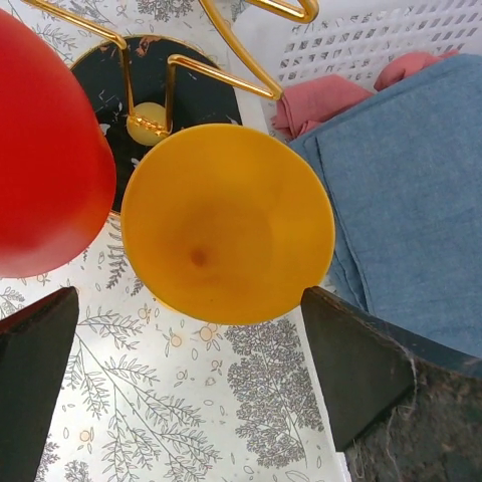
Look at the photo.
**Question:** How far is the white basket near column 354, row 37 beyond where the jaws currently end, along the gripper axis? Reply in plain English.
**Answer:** The forward offset of the white basket near column 354, row 37 from the gripper's fingertips along the tool axis is 20.6 cm.

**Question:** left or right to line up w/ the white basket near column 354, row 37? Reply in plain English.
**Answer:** Compared with the jaws, the white basket near column 354, row 37 is off to the right.

